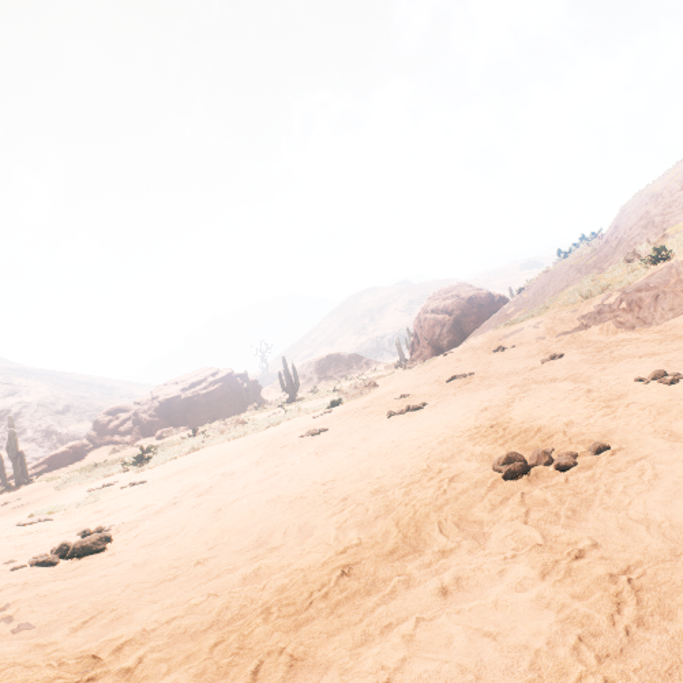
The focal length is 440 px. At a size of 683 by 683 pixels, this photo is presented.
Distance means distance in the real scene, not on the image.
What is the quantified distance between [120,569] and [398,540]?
7.72 feet

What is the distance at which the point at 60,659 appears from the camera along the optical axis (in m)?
2.02

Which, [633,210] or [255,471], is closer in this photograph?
[255,471]

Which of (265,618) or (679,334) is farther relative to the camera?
(679,334)

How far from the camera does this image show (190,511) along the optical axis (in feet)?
17.9

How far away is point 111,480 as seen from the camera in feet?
42.2

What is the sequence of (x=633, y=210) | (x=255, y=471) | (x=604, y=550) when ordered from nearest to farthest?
(x=604, y=550) → (x=255, y=471) → (x=633, y=210)

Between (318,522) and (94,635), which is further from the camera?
(318,522)

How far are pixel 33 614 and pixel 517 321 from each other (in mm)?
13182

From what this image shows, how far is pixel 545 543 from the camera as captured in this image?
2.17 m

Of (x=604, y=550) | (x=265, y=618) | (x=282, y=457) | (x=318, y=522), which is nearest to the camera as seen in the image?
(x=604, y=550)

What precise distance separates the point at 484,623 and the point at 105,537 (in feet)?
14.3

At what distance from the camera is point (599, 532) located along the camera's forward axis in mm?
2146

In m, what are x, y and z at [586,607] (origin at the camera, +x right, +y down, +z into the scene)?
(0.86, 0.92, 1.57)

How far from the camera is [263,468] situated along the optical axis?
696 centimetres

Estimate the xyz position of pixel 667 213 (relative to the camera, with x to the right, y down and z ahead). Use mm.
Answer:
(9902, -3883, 12469)

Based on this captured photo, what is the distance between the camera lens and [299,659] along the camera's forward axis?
1.73 m

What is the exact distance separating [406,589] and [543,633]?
0.77 m

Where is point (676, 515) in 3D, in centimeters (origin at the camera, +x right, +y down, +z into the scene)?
(159, 82, 206)

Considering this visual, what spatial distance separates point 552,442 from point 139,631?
10.5 feet

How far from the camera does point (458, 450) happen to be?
14.8 ft

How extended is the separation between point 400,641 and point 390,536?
4.09 feet

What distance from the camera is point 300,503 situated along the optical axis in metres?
4.33
